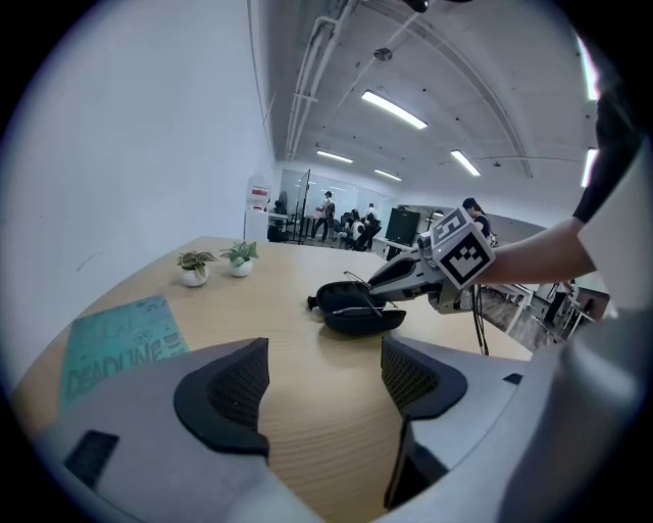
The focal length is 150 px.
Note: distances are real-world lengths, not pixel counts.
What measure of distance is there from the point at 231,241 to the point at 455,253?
80.3 centimetres

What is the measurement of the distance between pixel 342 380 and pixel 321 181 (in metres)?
5.372

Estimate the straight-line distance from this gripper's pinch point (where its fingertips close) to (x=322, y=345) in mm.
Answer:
134

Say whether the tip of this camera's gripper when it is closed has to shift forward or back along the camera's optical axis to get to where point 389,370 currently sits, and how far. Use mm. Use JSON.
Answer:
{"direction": "back", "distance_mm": 41}

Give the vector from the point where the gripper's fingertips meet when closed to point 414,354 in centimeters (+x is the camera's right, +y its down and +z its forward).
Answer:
(3.0, -1.4, -5.5)

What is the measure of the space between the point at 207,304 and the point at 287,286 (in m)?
0.184

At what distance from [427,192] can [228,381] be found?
19.372 ft

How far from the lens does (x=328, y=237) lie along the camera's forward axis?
483.3 cm

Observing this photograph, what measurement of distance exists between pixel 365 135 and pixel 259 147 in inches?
136.68

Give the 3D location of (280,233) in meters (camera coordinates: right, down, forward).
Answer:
(-0.854, -0.523, 2.719)

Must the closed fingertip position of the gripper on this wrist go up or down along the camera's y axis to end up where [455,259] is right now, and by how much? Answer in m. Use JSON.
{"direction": "up", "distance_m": 0.056}

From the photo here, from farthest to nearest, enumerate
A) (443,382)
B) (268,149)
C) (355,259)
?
(268,149) → (355,259) → (443,382)

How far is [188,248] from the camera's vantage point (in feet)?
1.555

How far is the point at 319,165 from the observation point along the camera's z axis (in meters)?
4.610

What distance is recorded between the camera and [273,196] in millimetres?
4645

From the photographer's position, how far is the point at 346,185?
489.0 centimetres

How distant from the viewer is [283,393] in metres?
0.138

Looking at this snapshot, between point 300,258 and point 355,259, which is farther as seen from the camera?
point 355,259

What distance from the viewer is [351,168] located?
4765 mm

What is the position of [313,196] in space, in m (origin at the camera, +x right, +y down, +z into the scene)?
(-0.428, -2.142, 4.799)

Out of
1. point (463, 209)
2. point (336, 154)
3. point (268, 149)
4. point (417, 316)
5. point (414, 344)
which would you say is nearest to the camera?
point (414, 344)

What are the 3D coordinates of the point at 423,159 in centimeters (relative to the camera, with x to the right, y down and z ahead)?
(316.8, -333.9, 399.0)

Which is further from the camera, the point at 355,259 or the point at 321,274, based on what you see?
the point at 355,259

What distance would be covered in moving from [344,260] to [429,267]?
0.485 meters

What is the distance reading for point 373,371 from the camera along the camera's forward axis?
18.6cm

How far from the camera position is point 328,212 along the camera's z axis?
4525mm

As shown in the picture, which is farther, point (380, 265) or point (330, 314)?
point (380, 265)
